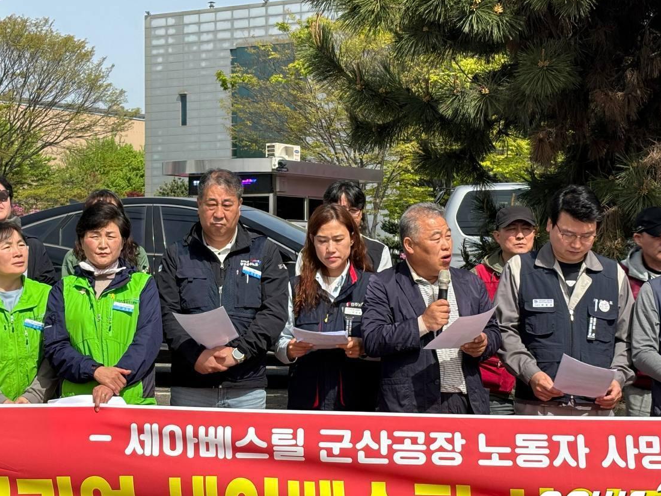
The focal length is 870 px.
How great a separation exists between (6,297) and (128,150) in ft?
208

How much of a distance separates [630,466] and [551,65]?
11.1 ft

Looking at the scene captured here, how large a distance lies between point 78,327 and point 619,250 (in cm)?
384

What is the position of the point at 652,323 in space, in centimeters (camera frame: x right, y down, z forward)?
(150, 35, 406)

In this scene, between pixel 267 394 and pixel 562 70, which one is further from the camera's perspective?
pixel 267 394

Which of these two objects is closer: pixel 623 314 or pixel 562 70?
pixel 623 314

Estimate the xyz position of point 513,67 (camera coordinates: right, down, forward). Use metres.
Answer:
(1.40, -1.38, 6.66)

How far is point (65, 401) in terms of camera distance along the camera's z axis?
3894 millimetres

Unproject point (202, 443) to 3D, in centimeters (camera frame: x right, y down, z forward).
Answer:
(-54, 83, 372)

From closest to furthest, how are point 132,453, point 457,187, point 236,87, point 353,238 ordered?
1. point 132,453
2. point 353,238
3. point 457,187
4. point 236,87

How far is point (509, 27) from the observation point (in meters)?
6.19

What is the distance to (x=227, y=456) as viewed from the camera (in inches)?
146

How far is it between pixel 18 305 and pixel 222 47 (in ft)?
148

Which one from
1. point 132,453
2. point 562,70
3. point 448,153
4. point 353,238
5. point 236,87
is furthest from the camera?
point 236,87

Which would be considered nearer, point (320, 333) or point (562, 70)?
point (320, 333)

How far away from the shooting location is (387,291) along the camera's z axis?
406 cm

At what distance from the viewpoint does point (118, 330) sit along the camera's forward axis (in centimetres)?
422

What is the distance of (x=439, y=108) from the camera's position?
22.6 feet

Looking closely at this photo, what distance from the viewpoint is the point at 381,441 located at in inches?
142

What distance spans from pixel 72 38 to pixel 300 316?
95.5 ft

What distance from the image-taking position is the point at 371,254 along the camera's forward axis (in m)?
5.05

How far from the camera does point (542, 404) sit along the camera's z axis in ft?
13.7

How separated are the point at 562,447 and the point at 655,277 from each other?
3.93 feet
